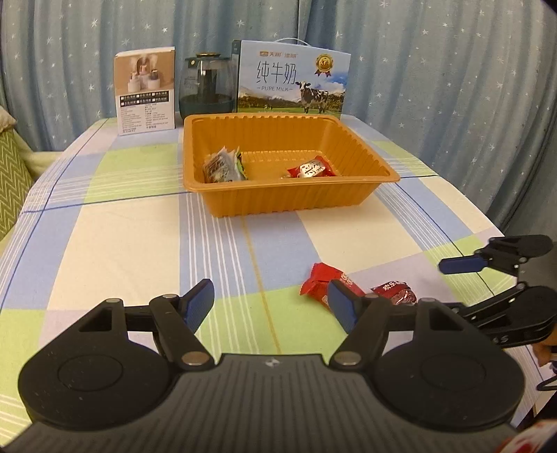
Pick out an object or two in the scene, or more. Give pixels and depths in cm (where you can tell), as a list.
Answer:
- dark glass jug (206, 83)
- white product box (145, 91): 45.9 cm
- red-and-silver snack (311, 170): 37.2 cm
- tabletop (122, 244): 26.1 cm
- orange tray (296, 200): 32.0 cm
- milk carton (292, 78): 54.3 cm

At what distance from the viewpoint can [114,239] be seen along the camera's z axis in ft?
0.870

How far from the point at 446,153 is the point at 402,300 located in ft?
3.445

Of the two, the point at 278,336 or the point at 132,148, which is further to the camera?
the point at 132,148

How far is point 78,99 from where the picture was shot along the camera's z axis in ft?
2.558

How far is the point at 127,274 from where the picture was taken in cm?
23.1

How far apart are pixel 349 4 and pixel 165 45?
60.6cm

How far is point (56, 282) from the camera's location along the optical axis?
20.3 cm

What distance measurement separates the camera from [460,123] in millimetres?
840

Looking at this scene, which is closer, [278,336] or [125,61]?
[278,336]

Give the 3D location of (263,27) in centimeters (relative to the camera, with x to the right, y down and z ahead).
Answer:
(-2.4, -55.5, 59.6)

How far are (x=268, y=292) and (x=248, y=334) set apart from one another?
0.160ft

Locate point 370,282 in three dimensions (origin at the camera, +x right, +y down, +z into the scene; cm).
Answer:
(10.6, 6.5, 26.0)

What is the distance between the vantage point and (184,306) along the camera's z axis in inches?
3.84

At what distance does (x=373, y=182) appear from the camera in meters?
0.306

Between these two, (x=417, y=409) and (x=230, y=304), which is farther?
(x=230, y=304)

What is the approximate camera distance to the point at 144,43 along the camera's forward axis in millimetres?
657

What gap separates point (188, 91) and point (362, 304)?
552 mm
